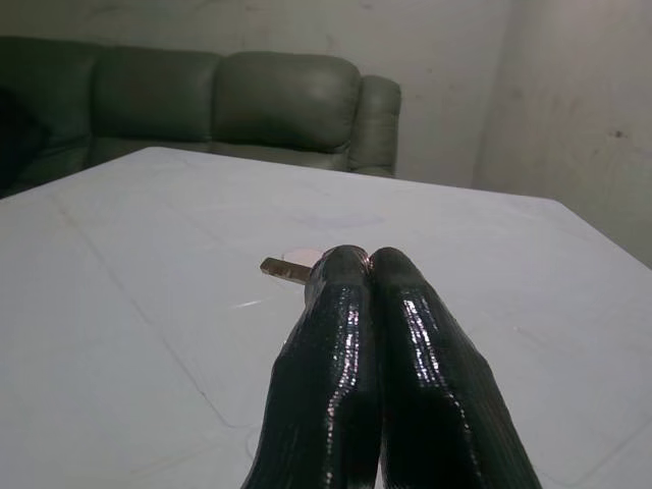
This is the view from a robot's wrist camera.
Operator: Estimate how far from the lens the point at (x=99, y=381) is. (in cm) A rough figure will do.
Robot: 25 centimetres
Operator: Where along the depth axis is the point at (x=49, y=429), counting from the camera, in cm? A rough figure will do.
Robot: 21 centimetres
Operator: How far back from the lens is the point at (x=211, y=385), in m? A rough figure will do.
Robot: 0.25 metres
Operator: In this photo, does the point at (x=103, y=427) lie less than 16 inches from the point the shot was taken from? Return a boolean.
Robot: True
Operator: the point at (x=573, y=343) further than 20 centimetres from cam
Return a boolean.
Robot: True
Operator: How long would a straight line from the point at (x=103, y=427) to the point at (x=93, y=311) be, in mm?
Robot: 118 millimetres
